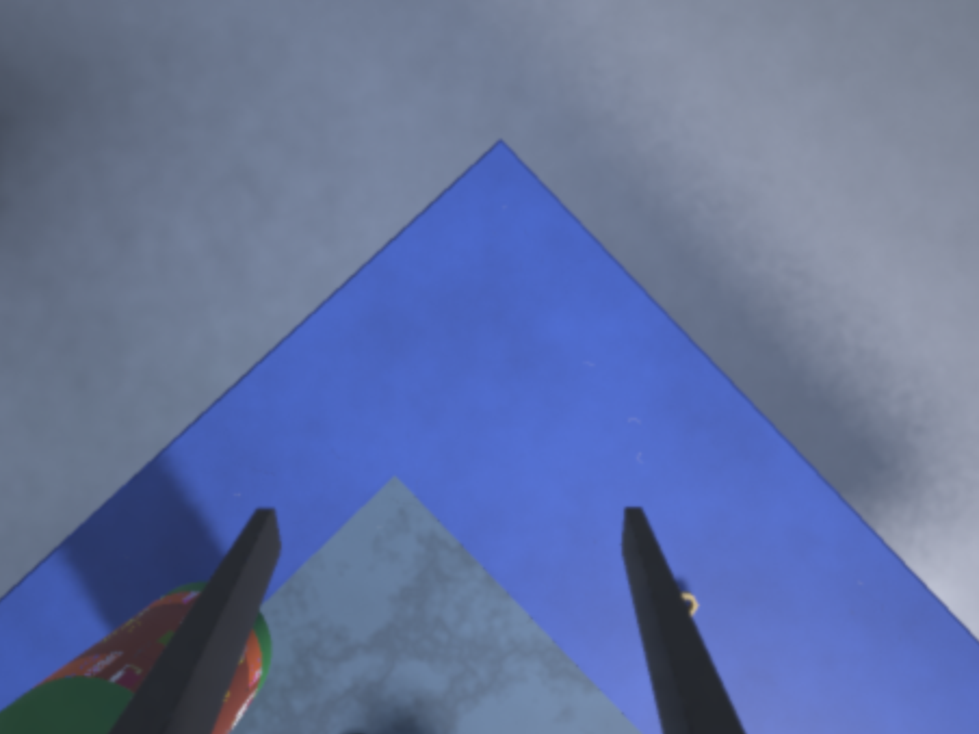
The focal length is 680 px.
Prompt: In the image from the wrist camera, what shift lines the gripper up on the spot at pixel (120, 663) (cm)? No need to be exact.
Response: Shift it 12 cm left and 11 cm down.

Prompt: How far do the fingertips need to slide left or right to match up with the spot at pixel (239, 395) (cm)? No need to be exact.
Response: Approximately 11 cm left.

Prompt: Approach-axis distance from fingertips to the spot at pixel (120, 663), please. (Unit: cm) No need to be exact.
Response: 5 cm from the fingertips.

